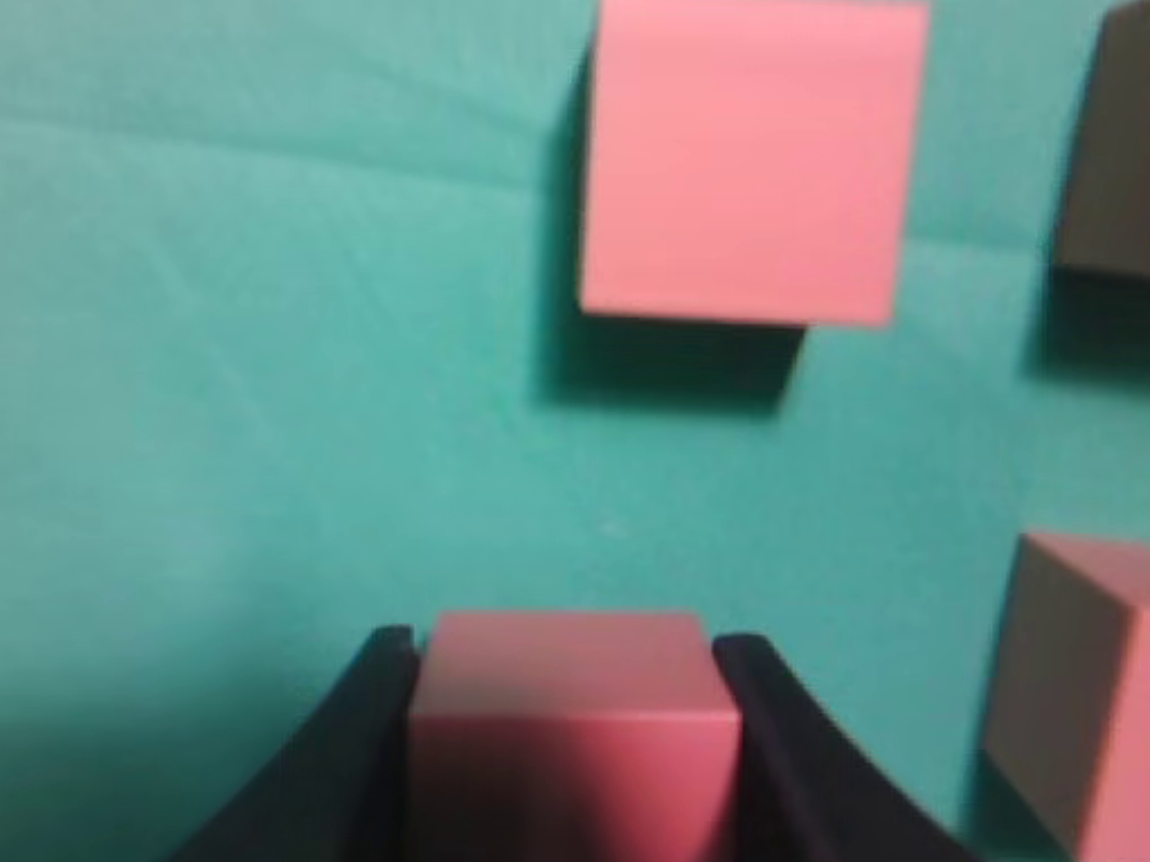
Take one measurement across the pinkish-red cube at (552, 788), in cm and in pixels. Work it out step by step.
Actual size: about 3.0 cm
Endpoints: (408, 788), (734, 788)
Size in pixels = 734 - 408 = 326 px
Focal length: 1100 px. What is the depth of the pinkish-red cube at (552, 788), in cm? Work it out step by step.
Distance from the camera = focal length * actual size / size in pixels = 1100 * 3.0 / 326 = 10.1 cm
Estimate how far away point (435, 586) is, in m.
0.144
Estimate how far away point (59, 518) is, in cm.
14.2
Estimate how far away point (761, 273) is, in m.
0.105
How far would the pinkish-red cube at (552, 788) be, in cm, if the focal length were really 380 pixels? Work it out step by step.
Distance from the camera = focal length * actual size / size in pixels = 380 * 3.0 / 326 = 3.5 cm
